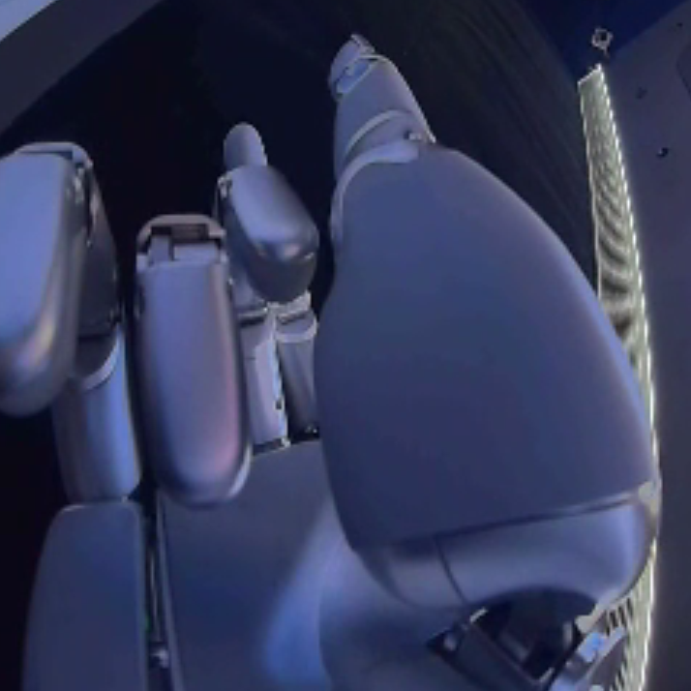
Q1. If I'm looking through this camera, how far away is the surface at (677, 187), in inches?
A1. approximately 50.0 in

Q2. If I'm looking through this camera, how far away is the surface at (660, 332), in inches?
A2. approximately 46.4 in

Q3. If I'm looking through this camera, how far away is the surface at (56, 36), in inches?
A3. approximately 7.4 in

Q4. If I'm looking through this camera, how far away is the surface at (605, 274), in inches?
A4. approximately 57.8 in

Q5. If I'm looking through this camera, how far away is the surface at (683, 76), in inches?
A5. approximately 53.7 in

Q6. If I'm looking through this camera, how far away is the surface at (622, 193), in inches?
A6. approximately 60.4 in

